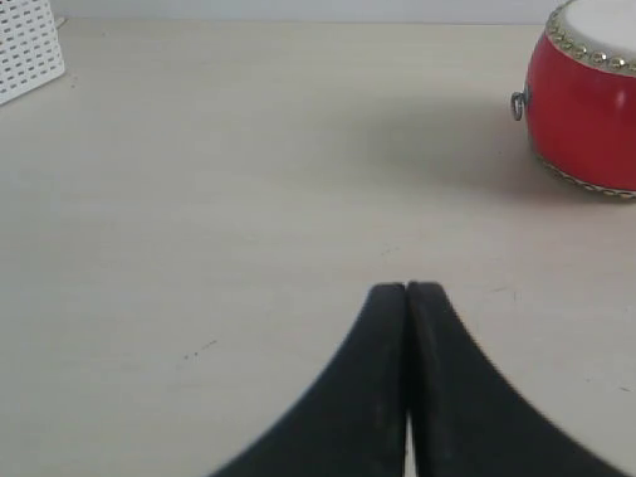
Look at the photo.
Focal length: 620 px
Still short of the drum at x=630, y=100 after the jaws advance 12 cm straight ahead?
Yes
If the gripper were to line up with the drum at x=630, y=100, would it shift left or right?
Right
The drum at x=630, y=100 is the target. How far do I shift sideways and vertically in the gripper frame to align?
13.6 cm to the right and 2.3 cm down
